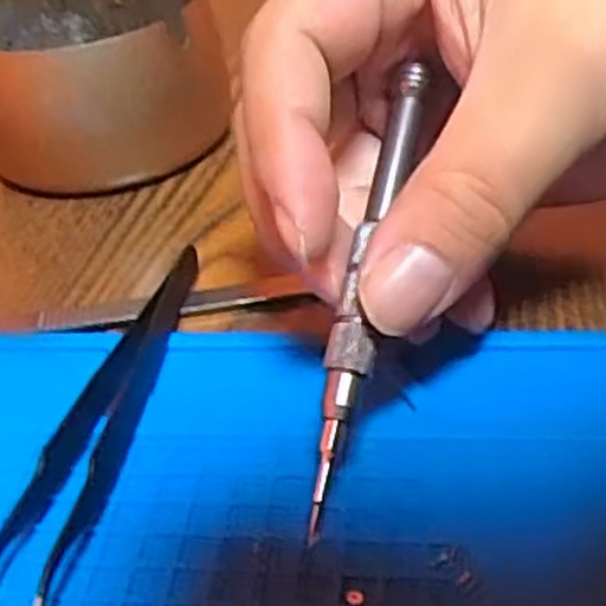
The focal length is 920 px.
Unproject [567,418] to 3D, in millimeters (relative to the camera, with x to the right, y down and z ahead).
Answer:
(56, 24, 195)

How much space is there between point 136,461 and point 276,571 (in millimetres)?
44

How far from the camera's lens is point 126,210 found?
291 mm

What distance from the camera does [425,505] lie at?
0.182 m

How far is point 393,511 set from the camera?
181 millimetres

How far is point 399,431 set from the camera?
0.197 meters

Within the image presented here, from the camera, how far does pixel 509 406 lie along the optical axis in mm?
201

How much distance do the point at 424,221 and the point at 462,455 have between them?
49 millimetres

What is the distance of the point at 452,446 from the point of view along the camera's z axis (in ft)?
0.631

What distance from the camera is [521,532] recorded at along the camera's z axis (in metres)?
0.175

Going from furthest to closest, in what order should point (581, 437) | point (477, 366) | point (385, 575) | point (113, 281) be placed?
point (113, 281), point (477, 366), point (581, 437), point (385, 575)

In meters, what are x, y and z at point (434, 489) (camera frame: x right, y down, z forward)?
(0.026, 0.037, 0.184)

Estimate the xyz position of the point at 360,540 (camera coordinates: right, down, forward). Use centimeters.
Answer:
(1.1, 4.5, 17.7)

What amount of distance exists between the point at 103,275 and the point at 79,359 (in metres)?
0.041

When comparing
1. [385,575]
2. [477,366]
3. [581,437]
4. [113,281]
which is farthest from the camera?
[113,281]

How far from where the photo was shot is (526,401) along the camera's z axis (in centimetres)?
20.1

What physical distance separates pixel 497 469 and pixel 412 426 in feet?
0.068

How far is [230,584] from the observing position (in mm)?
171

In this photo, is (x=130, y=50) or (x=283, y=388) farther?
(x=130, y=50)

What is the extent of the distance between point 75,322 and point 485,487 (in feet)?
0.380

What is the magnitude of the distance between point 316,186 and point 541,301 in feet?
0.271

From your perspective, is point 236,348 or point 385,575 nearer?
point 385,575

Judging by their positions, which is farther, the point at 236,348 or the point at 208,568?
the point at 236,348
